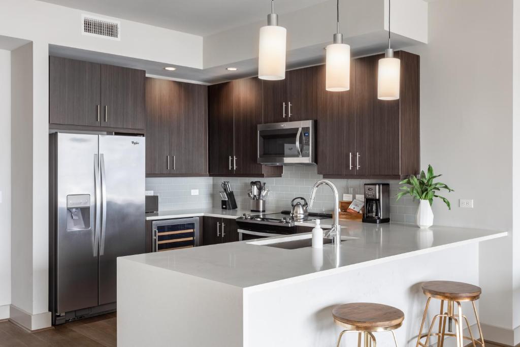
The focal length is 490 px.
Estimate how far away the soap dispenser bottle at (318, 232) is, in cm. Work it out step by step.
Edges: (317, 219), (317, 248)
Physical size ≈ 18.0 cm
Apparent size = 248 − 219 = 29 px
Depth = focal length × physical size / apparent size = 490 × 18.0 / 29 = 304.1 cm
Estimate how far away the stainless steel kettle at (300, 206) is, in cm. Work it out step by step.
Edges: (299, 196), (299, 219)
Physical size ≈ 23.3 cm
Apparent size = 219 − 196 = 23 px
Depth = focal length × physical size / apparent size = 490 × 23.3 / 23 = 496.4 cm
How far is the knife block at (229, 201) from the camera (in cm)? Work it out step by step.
Edges: (228, 191), (228, 209)
Physical size ≈ 22.6 cm
Apparent size = 209 − 191 = 18 px
Depth = focal length × physical size / apparent size = 490 × 22.6 / 18 = 615.2 cm
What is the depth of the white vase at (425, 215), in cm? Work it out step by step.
Edges: (425, 199), (424, 228)
Physical size ≈ 23.7 cm
Apparent size = √((425 − 424)² + (228 − 199)²) = 29 px
Depth = focal length × physical size / apparent size = 490 × 23.7 / 29 = 400.4 cm
